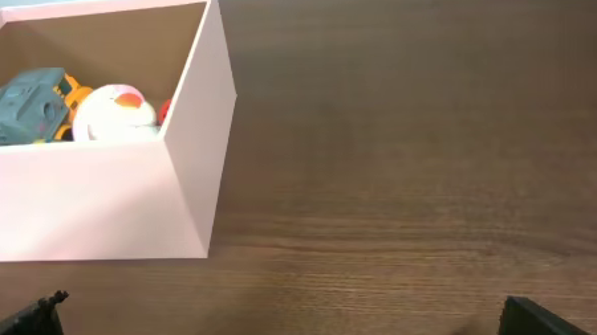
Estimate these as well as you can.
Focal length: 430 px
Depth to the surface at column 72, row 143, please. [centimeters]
21.0
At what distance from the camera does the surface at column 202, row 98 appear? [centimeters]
28.5
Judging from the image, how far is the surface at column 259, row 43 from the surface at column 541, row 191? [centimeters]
31.6
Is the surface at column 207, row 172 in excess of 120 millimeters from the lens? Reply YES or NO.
YES
